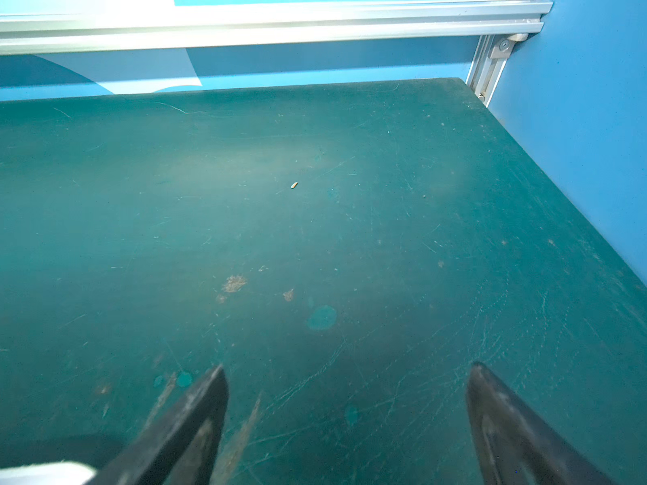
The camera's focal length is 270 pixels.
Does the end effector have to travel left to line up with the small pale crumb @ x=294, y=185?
yes

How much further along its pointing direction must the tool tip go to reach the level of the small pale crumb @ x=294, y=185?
188 mm

